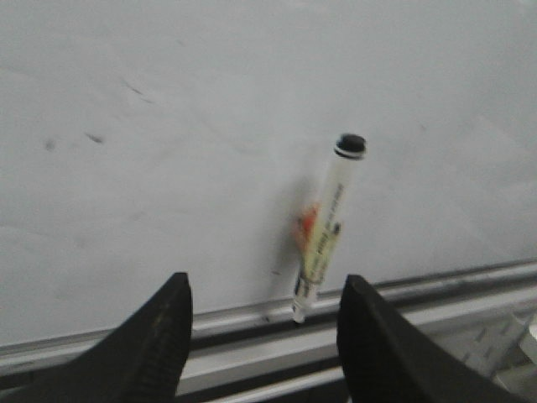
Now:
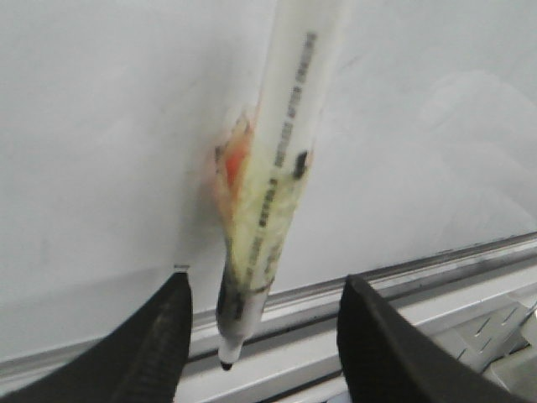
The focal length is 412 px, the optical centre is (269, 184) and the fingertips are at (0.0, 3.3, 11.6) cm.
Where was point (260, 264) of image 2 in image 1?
[317, 270]
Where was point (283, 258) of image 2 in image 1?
[328, 268]
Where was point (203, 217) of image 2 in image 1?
[289, 249]
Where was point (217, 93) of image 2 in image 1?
[300, 197]
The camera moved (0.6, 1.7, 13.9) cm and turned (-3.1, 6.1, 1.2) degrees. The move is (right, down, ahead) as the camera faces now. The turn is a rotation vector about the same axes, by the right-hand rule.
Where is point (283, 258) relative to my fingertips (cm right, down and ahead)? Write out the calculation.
Match in image 1: (328, 268)
Lens distortion: small, but the shift is too small to rely on once the turn is undone
Depth by eye ≈ 15.8 cm
Right of the camera = (x − centre x) × depth ÷ focal length = (283 − 269) × 15.8 ÷ 412 = 0.5 cm
Down from the camera = (y − centre y) × depth ÷ focal length = (258 − 184) × 15.8 ÷ 412 = 2.8 cm
Offset = (right, down, depth) − fingertips = (0.5, 2.8, 15.8) − (0.0, 3.3, 11.6) = (0.5, -0.5, 4.2) cm
Between the fingers? no
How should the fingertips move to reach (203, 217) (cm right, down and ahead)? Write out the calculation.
Match in image 1: (289, 249)
Lens distortion: small
Corrected for the turn = (289, 249) rotated by (3.1, -6.1, -1.2) degrees = (246, 226)
Disparity in x = 246 − 203 = 43 px
Pixels from centre = 246 − 269 = -23 px
Depth = (focal length × move right − pixels from centre × move ahead) ÷ disparity = (412 × 0.6 − (-23) × 13.9) ÷ 43 = (247.2 − (-319.7)) ÷ 43 = 566.9 ÷ 43 = 13.2 cm
Right of the camera = (x − centre x) × depth ÷ focal length = (203 − 269) × 13.2 ÷ 412 = -2.1 cm
Down from the camera = (y − centre y) × depth ÷ focal length = (217 − 184) × 13.2 ÷ 412 = 1.1 cm
Offset = (right, down, depth) − fingertips = (-2.1, 1.1, 13.2) − (0.0, 3.3, 11.6) = (-2.1, -2.2, 1.6) cm
Between the fingers? no
